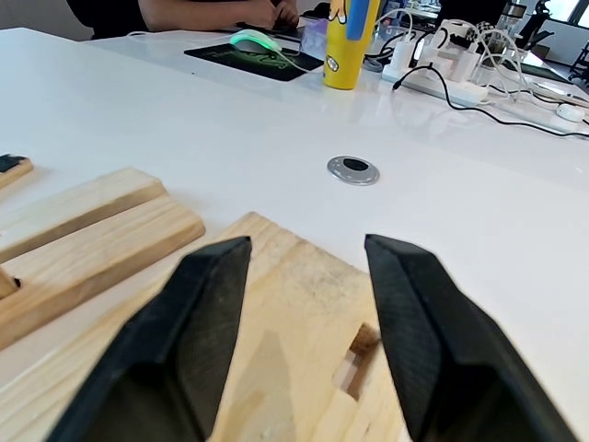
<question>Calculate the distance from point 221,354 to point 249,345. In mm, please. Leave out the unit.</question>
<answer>60</answer>
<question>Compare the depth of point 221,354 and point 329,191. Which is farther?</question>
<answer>point 329,191</answer>
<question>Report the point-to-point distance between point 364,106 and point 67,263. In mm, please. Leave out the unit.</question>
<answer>479</answer>
